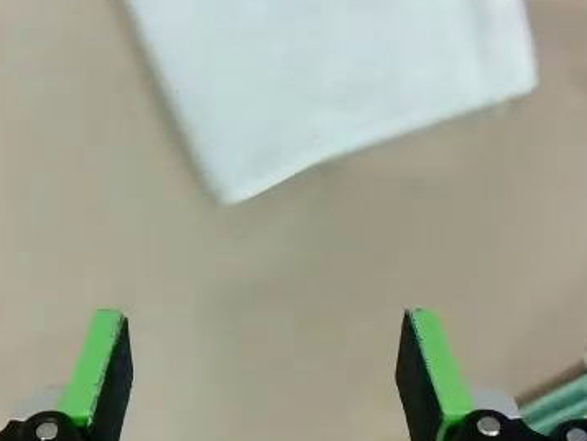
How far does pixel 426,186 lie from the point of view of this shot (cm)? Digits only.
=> 31.2
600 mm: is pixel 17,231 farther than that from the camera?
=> nope
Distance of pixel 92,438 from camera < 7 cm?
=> nope
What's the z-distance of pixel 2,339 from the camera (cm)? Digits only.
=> 31.6
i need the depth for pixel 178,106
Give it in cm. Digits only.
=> 28.1
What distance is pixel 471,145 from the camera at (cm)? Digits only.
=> 30.7
